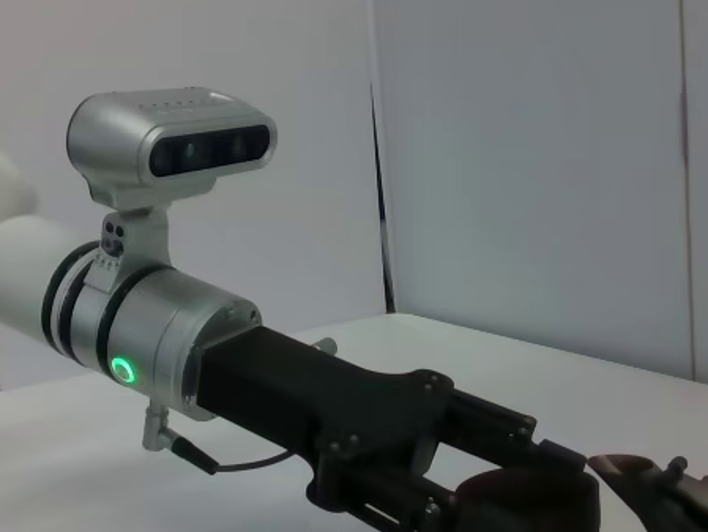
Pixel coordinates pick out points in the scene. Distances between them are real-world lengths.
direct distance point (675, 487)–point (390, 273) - 68.6 centimeters
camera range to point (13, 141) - 78.6 centimeters
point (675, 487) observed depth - 31.6 centimeters
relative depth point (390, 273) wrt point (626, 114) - 29.3 centimeters
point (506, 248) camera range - 83.8 centimeters
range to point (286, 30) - 89.9 centimeters
